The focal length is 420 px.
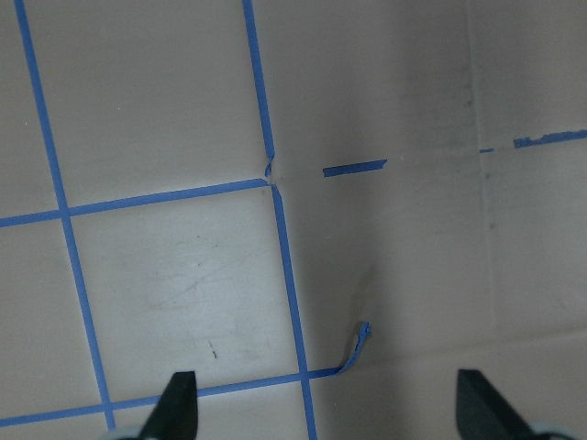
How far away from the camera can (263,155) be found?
483mm

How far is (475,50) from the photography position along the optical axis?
18.77 inches

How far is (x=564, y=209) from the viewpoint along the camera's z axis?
19.87 inches

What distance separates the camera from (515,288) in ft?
1.690

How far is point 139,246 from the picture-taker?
0.492m

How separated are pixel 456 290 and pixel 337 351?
16.2 centimetres

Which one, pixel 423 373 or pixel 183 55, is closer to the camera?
pixel 183 55

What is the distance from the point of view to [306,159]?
0.486 m

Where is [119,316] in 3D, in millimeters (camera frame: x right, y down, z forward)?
(-211, 115, 503)

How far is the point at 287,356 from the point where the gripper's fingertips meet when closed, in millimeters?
373

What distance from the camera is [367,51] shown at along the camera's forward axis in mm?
473

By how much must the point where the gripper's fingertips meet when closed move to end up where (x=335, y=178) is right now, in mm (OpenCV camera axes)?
(32, -106, 330)

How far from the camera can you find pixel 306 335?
51.4cm

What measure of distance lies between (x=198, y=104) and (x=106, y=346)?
0.307 meters

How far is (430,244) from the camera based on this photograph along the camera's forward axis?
50.4cm

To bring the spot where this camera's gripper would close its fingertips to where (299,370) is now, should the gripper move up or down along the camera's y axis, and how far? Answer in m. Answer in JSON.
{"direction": "down", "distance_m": 0.127}

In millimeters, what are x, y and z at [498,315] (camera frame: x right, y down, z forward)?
(246, 118, 519)

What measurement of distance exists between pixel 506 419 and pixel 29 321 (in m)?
0.540

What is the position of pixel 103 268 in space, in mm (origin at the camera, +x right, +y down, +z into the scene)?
(-226, 57, 494)

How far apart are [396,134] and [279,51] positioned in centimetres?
16.1

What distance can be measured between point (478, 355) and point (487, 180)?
0.216 m

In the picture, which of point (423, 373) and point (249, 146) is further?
point (423, 373)

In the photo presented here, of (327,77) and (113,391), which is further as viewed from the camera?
(113,391)

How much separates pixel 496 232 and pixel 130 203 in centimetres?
43.0

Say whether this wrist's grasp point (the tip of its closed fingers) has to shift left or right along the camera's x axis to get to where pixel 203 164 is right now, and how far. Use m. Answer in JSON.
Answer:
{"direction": "left", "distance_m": 0.119}
